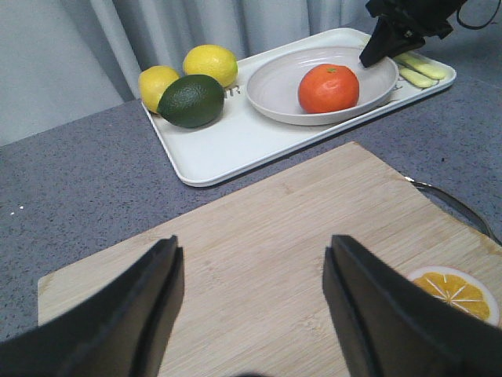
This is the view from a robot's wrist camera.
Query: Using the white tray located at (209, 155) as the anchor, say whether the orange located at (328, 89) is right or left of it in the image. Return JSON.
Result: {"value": "right"}
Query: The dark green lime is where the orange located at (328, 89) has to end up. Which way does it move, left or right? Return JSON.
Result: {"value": "left"}
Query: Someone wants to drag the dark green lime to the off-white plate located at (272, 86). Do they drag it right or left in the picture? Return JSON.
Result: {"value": "right"}
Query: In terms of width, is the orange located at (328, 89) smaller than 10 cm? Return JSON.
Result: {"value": true}
